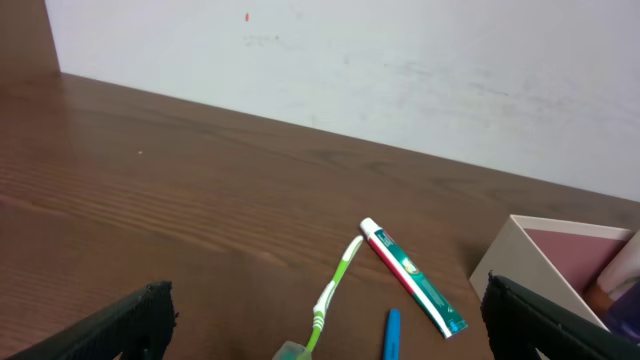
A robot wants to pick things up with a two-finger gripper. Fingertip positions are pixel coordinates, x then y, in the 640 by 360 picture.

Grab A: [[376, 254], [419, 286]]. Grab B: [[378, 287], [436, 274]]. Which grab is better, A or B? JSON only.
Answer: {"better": "B", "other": "too_narrow"}

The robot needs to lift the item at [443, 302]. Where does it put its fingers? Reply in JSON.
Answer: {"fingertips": [[371, 270], [426, 272]]}

